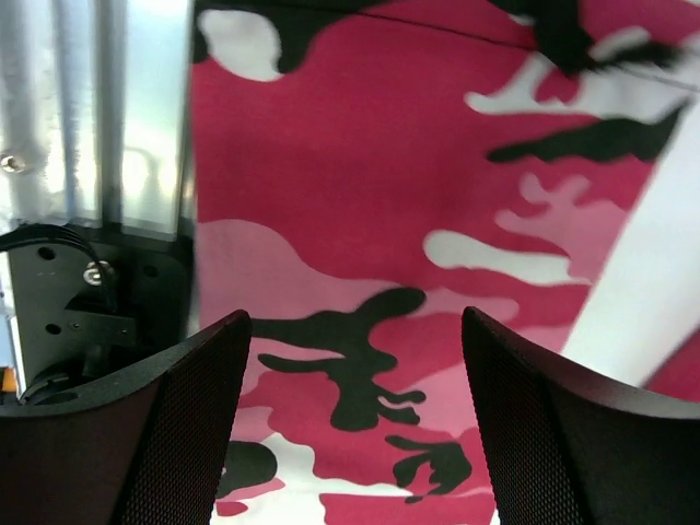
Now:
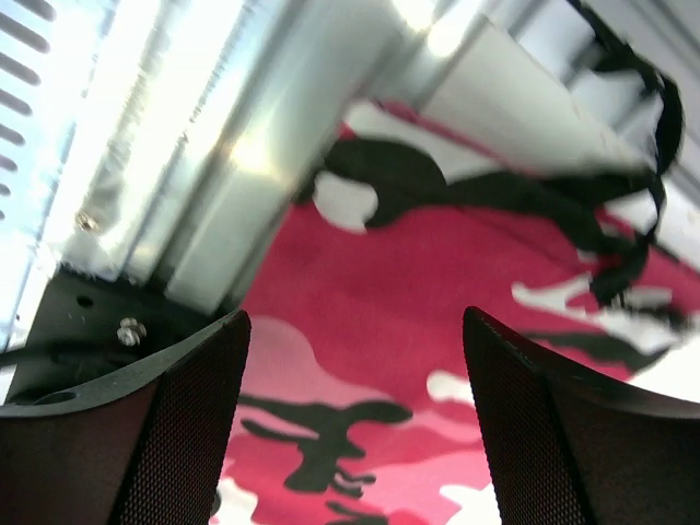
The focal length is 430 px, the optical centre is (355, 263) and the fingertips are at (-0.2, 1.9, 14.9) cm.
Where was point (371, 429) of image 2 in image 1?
[391, 329]
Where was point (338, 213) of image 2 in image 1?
[243, 63]
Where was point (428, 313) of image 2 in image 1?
[392, 164]
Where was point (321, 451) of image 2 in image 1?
[352, 373]
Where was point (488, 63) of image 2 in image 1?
out of view
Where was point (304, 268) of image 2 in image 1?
[240, 146]
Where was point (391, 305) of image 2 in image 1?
[348, 166]
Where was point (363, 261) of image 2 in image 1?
[296, 117]
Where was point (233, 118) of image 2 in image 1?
out of view
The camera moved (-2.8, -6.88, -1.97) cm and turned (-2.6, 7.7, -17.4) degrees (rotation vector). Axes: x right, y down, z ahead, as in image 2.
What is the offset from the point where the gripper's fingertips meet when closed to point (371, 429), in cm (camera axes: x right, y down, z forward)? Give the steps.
In image 1: (391, 329)
Lens distortion: small
With the camera's turn undone = (391, 329) rotated by (2.6, -7.7, 17.4) degrees = (316, 308)
Shift in y = 308 − 429 = -121 px
Pixels from centre = 308 − 263 = 45 px
Depth = (focal length × move down − pixels from centre × move ahead) / shift = (430 × (-6.88) − 45 × (-1.97)) / (-121) = (-2958.4 − (-88.65)) / (-121) = -2869.75 / (-121) = 23.7 cm
Right of the camera = (x − centre x) × depth / focal length = (371 − 355) × 23.7 / 430 = 0.9 cm
Down from the camera = (y − centre y) × depth / focal length = (429 − 263) × 23.7 / 430 = 9.1 cm
Offset = (right, down, depth) − fingertips = (0.9, 9.1, 23.7) − (-0.2, 1.9, 14.9) = (1.1, 7.2, 8.8) cm
Is that point where the fingertips would close? no
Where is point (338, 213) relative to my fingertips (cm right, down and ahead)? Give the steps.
In image 1: (243, 63)
Lens distortion: small
With the camera's turn undone = (243, 63) rotated by (2.6, -7.7, 17.4) degrees = (249, -4)
Shift in y = -4 − 213 = -217 px
Pixels from centre = -4 − 263 = -267 px
Depth = (focal length × move down − pixels from centre × move ahead) / shift = (430 × (-6.88) − (-267) × (-1.97)) / (-217) = (-2958.4 − 525.99) / (-217) = -3484.39 / (-217) = 16.1 cm
Right of the camera = (x − centre x) × depth / focal length = (338 − 355) × 16.1 / 430 = -0.6 cm
Down from the camera = (y − centre y) × depth / focal length = (213 − 263) × 16.1 / 430 = -1.9 cm
Offset = (right, down, depth) − fingertips = (-0.6, -1.9, 16.1) − (-0.2, 1.9, 14.9) = (-0.4, -3.8, 1.2) cm
Is that point where the fingertips would close? no
